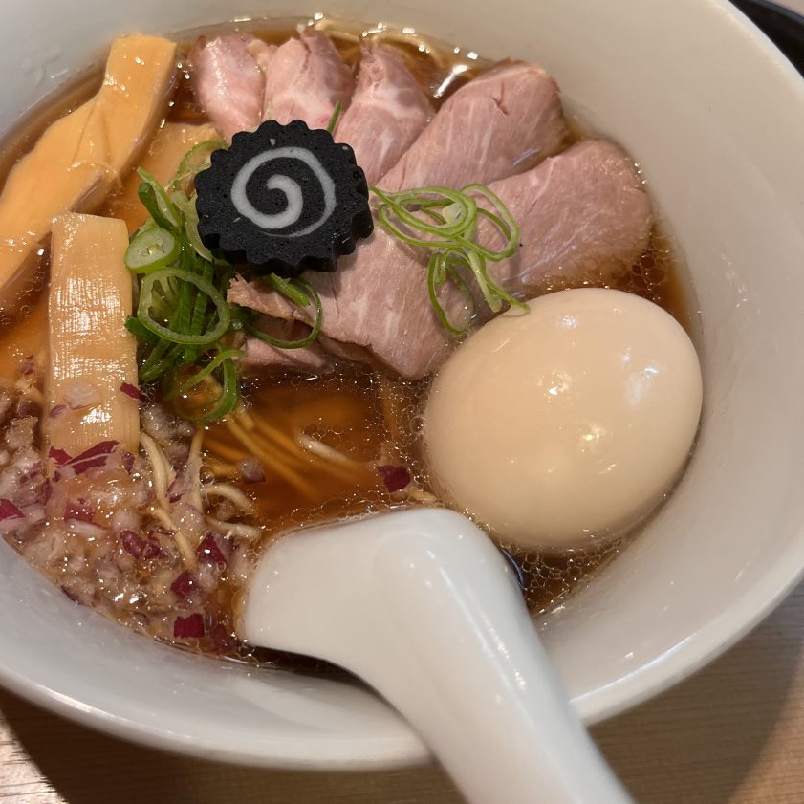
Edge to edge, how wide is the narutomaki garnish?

The narutomaki garnish: about 0.033 m.

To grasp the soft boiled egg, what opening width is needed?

Somewhere near 0.047 m.

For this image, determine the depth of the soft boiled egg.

Close to 0.224 m.

